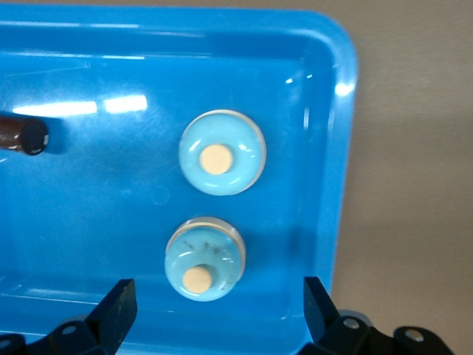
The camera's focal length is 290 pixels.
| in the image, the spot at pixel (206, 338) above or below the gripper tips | below |
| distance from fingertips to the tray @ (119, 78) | 16.8 centimetres |
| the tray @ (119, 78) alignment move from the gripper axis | 8.0 centimetres left and 13.0 centimetres up |
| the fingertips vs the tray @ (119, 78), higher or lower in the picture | lower |
